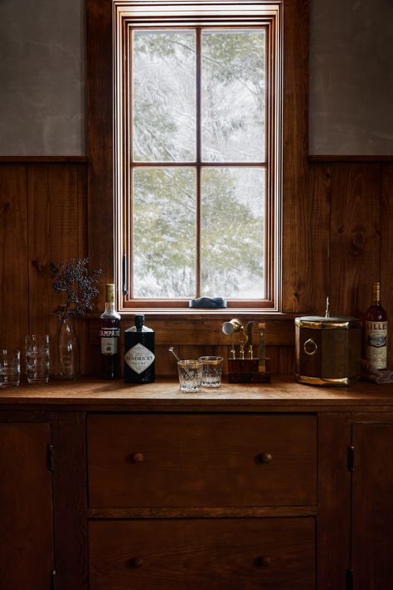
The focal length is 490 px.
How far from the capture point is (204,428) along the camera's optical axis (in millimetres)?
1716

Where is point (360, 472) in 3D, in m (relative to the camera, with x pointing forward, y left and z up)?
(1.72, -0.58, -0.63)

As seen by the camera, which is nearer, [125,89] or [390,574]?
[390,574]

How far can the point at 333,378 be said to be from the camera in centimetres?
187

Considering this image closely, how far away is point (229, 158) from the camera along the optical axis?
2.29 meters

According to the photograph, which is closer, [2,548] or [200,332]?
[2,548]

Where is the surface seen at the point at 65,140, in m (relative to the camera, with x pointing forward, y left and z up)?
(2.14, 0.58, 0.68)

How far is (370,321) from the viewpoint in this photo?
2.04 metres

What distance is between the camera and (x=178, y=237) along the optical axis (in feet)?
7.55

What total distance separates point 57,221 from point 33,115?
47 cm

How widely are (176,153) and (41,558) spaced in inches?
69.7

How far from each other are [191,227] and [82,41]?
94 centimetres

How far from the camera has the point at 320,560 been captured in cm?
173

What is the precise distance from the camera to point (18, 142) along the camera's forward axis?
7.02 ft

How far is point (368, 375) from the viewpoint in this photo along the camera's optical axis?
1964 mm

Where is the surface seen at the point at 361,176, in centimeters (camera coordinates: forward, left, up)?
(213, -73, 52)

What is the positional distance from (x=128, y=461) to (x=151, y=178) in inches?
50.3

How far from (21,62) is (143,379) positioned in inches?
58.3

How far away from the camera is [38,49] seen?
213 centimetres

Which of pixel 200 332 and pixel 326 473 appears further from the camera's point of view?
pixel 200 332

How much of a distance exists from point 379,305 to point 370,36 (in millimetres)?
1173
